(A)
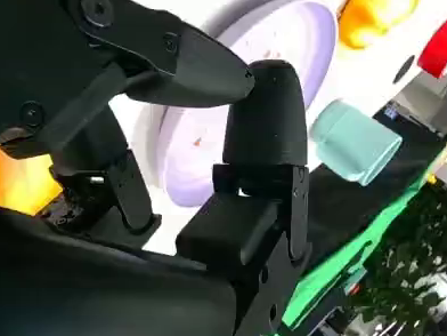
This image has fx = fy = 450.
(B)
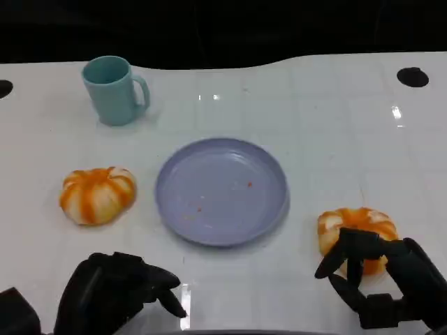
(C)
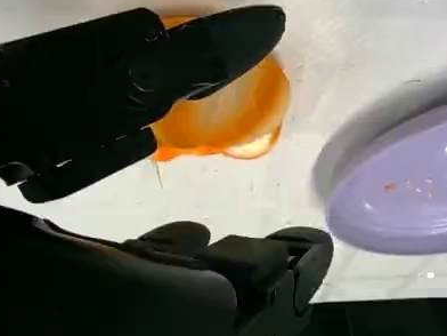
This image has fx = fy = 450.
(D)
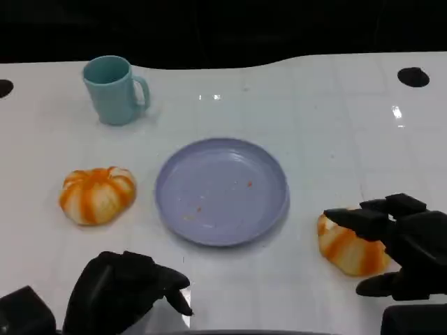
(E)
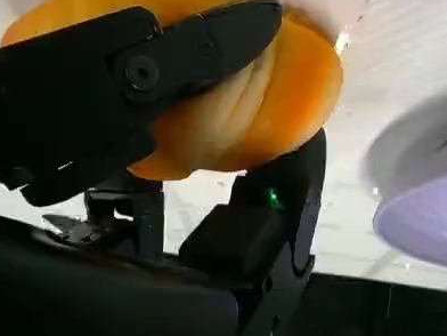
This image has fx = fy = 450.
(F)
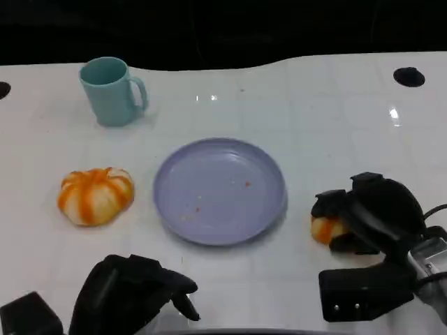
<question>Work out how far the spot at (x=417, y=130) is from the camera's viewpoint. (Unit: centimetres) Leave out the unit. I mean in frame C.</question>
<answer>24.4</answer>
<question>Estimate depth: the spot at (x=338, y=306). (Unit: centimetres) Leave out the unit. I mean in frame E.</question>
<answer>73.9</answer>
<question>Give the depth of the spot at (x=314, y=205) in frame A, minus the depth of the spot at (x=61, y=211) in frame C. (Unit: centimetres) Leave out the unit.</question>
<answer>64.1</answer>
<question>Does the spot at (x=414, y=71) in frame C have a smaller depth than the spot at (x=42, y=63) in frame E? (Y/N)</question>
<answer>N</answer>
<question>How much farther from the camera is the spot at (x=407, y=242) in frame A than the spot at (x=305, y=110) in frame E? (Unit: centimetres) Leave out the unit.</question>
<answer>386.4</answer>
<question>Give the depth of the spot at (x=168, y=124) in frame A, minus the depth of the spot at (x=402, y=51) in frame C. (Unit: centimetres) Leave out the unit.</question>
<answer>7.5</answer>
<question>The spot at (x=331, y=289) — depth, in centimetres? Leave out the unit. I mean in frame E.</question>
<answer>74.7</answer>
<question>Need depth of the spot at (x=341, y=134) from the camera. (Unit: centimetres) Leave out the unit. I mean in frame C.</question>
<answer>27.9</answer>
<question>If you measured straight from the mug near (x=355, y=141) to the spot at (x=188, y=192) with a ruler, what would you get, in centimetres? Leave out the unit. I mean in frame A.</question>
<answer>26.0</answer>
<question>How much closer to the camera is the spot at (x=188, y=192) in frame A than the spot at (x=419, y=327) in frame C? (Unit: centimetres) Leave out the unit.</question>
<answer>45.1</answer>
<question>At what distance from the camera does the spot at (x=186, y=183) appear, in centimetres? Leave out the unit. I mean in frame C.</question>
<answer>32.6</answer>
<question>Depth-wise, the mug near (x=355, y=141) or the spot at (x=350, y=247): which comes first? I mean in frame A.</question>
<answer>mug near (x=355, y=141)</answer>
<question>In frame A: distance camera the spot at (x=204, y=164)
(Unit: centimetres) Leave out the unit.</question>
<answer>39.2</answer>
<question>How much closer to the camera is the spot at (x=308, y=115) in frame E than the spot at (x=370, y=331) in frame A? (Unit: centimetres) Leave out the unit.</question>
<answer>408.0</answer>
